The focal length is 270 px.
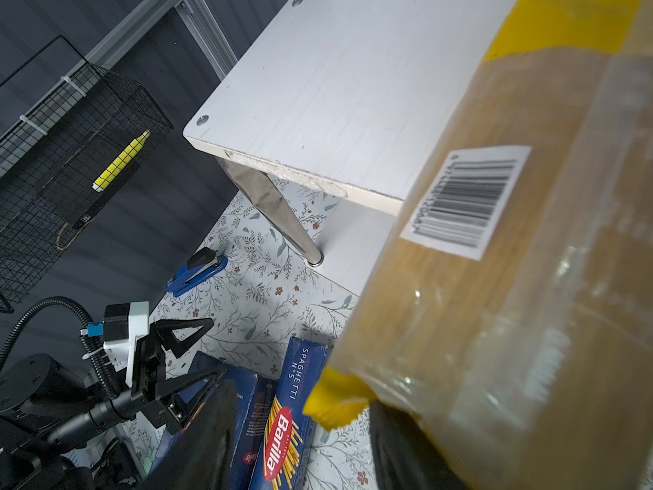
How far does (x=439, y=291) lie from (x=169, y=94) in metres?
0.705

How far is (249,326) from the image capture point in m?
0.533

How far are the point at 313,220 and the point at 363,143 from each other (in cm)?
44.4

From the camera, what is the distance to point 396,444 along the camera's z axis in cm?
6.9

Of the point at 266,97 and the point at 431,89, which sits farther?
the point at 266,97

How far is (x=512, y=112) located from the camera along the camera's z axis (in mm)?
90

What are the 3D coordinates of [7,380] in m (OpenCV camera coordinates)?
(-0.339, 0.136, 0.266)

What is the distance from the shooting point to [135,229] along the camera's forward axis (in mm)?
604

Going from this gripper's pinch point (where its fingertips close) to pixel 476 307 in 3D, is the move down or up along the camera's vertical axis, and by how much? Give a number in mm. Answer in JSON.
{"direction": "up", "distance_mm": 34}

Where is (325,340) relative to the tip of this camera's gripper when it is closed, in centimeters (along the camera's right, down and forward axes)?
(0.5, 10.3, 37.6)

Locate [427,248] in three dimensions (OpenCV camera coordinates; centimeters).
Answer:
(3.0, 0.1, 8.6)

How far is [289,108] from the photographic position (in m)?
0.199

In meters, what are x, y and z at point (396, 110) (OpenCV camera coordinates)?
(0.039, -0.072, 0.159)

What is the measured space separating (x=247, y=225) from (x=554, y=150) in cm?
63.5

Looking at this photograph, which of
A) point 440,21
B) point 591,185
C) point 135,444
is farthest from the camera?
point 135,444

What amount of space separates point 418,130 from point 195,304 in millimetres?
601

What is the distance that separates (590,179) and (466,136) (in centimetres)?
3.4

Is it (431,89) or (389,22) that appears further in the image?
(389,22)

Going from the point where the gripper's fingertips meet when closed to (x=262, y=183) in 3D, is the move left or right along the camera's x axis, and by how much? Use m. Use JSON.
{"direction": "left", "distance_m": 0.068}

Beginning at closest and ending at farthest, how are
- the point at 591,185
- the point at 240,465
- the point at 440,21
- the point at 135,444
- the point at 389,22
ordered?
1. the point at 591,185
2. the point at 440,21
3. the point at 389,22
4. the point at 240,465
5. the point at 135,444

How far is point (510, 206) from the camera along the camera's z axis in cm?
7.8

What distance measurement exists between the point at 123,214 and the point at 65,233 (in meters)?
0.175

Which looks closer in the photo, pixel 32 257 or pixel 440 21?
pixel 440 21

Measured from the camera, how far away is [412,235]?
9.1cm

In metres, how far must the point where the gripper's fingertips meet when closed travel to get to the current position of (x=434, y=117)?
0.139

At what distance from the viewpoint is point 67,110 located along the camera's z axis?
43.2 centimetres

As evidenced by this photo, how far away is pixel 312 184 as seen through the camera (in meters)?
0.171
